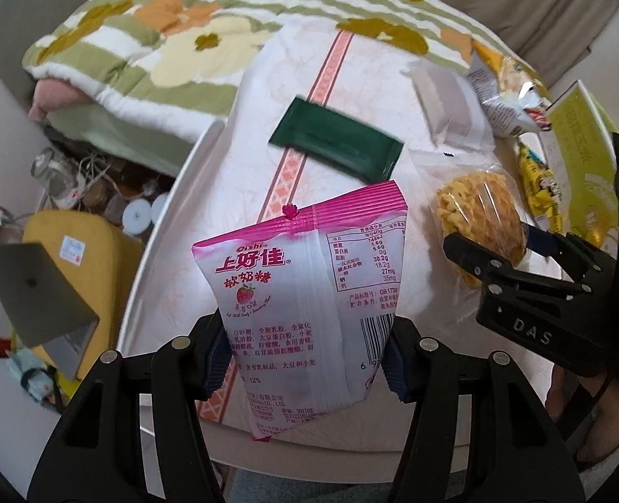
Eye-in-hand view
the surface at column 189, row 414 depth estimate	0.050 m
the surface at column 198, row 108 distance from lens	0.376 m
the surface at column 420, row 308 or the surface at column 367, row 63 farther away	the surface at column 367, row 63
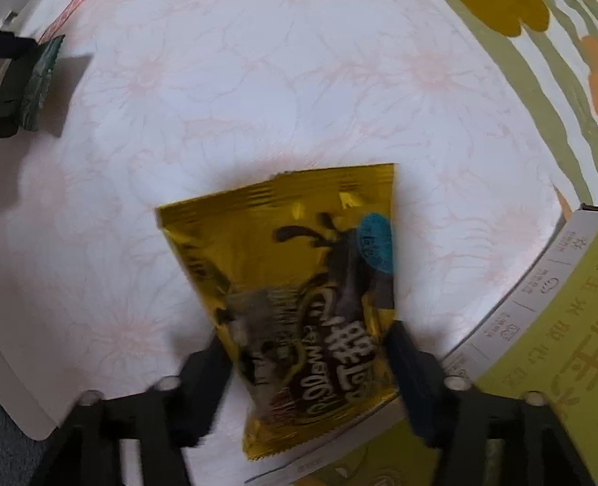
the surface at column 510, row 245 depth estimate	0.108 m
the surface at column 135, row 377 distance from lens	0.120 m
